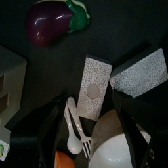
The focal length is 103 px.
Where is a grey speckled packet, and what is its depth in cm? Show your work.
Pixel: (93, 88)
Endpoints: (81, 85), (106, 90)
Size in the image = √((106 − 81)² + (90 − 85)²) = 25 px
Real size ≈ 3.6 cm
Distance from the camera = focal length × real size / size in the image = 103 × 3.6 / 25 = 14.8 cm
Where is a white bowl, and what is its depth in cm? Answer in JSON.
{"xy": [124, 148], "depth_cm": 19.2}
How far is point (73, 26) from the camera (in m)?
0.125
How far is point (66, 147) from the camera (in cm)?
20.8
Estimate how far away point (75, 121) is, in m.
0.179
